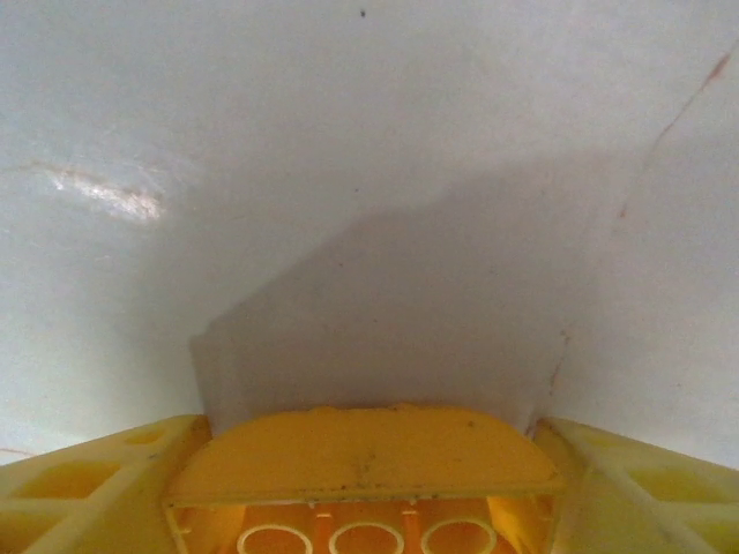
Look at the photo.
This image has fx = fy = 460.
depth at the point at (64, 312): 8.1 cm
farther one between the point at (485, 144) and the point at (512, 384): The point at (512, 384)
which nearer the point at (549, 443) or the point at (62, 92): The point at (62, 92)
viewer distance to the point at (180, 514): 7.5 cm
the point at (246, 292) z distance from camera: 7.9 cm
